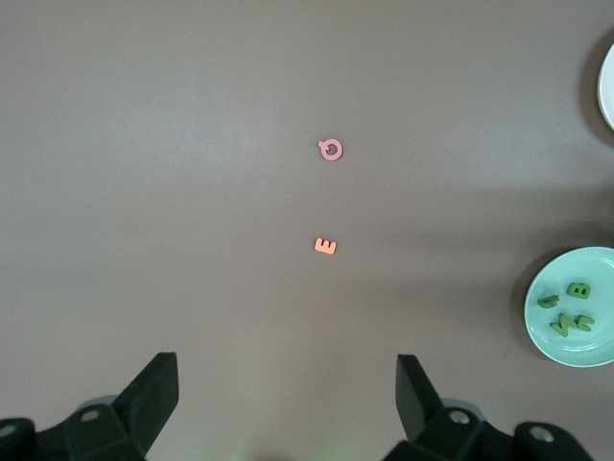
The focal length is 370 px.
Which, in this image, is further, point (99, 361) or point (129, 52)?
point (99, 361)

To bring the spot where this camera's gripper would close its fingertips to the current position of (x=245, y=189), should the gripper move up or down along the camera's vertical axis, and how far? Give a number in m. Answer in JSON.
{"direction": "up", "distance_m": 0.135}

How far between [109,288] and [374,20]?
2.012 feet

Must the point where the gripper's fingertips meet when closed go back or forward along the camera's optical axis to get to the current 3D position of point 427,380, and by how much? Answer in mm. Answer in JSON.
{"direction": "back", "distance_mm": 37}

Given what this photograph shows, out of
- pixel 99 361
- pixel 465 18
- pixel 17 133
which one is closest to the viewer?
pixel 465 18

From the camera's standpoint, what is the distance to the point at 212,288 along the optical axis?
2.069ft

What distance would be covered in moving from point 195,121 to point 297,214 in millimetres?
221

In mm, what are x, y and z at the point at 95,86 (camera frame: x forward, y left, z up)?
(589, 343, 236)

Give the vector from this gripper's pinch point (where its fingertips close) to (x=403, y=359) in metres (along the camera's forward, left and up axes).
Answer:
(-0.024, -0.046, 0.015)

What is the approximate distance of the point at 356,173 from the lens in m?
0.592

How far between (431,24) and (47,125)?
0.628m

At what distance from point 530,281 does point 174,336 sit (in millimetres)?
608

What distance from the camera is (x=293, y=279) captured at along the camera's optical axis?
0.622 meters

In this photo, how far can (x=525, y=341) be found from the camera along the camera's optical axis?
2.035ft

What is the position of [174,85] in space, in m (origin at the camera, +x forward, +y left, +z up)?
(0.584, 0.215, 0.235)

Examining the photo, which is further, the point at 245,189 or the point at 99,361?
the point at 99,361

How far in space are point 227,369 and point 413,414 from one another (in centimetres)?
58.3

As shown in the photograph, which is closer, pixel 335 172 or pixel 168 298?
pixel 335 172

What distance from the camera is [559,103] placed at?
1.847ft

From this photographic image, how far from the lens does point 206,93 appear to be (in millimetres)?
584

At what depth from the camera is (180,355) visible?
65.1 cm

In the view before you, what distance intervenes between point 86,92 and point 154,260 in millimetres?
290

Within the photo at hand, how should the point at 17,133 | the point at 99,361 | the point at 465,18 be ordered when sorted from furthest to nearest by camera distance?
the point at 99,361 → the point at 17,133 → the point at 465,18

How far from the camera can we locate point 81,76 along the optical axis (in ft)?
1.929

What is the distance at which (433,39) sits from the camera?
0.558 m

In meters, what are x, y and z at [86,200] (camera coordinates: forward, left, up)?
(0.617, 0.373, 0.057)

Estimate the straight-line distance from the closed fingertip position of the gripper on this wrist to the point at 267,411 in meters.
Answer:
0.560
